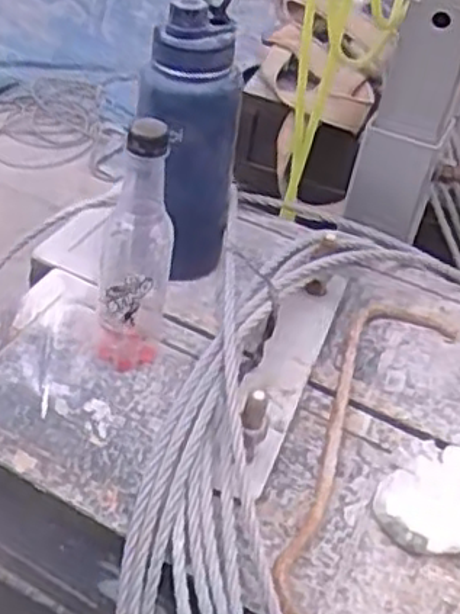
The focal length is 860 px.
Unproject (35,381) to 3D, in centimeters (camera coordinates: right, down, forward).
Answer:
(-15.9, 6.0, 70.0)

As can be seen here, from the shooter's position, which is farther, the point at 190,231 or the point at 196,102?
the point at 190,231

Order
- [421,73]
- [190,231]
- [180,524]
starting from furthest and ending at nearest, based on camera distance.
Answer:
[421,73]
[190,231]
[180,524]

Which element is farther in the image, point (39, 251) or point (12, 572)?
point (39, 251)

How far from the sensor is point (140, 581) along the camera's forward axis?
1.919 feet

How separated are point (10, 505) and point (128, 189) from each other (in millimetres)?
258

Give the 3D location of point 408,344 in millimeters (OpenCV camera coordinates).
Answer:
(160, 33, 790)

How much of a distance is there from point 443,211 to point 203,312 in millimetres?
445

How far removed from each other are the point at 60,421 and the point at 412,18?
1.724 feet

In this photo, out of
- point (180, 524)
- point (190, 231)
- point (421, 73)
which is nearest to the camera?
point (180, 524)

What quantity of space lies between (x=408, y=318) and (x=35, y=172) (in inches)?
74.08

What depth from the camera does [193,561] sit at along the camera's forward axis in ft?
1.920

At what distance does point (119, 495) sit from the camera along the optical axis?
0.623 meters

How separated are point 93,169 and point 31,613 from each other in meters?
1.922

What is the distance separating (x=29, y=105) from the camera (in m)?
2.665

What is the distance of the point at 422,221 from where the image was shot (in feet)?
3.736

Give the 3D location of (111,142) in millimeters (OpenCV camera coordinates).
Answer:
(-360, -497, 2574)

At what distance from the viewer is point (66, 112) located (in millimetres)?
2687

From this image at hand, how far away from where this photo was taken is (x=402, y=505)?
63.9 centimetres

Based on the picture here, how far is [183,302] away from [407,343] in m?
0.205

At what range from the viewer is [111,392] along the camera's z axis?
700 millimetres

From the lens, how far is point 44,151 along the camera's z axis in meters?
2.560

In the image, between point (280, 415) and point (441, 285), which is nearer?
point (280, 415)
